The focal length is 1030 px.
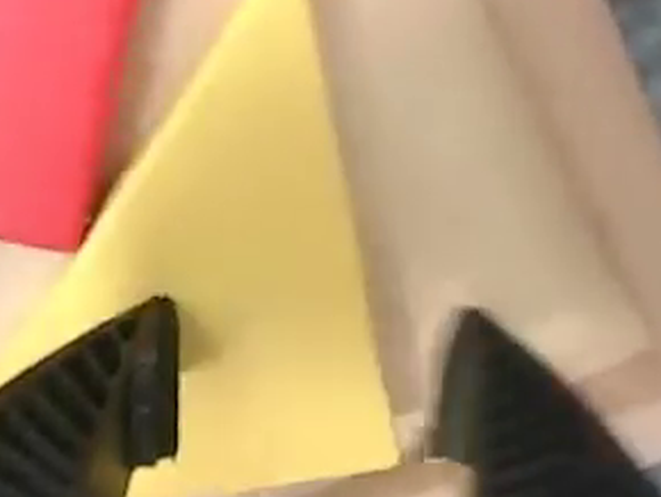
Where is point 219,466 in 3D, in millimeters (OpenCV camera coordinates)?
(-16, 30, 147)

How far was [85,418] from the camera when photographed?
0.105 m

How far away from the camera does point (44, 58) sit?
11.3cm

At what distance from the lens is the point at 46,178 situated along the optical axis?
0.394 ft

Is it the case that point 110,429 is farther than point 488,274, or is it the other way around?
point 488,274

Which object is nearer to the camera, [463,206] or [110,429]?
[110,429]

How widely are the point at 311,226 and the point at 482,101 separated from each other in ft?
0.084

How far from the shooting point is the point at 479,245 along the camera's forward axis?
0.136 meters

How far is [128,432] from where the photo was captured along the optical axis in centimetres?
11.4

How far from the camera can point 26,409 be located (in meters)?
0.104

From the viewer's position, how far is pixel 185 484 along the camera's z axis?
0.488 ft

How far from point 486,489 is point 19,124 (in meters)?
0.064

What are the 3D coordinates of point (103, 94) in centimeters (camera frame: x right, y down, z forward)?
(-2.6, -1.8, 11.6)

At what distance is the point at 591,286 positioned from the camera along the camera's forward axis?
0.140 m

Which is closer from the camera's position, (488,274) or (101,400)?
(101,400)

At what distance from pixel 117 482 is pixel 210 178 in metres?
0.036

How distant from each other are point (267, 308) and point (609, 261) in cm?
4.4

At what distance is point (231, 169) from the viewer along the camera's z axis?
0.402 ft

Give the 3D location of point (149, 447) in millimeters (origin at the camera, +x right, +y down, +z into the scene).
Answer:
(-20, 22, 116)

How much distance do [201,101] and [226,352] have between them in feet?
0.119

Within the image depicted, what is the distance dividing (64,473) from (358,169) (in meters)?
0.053
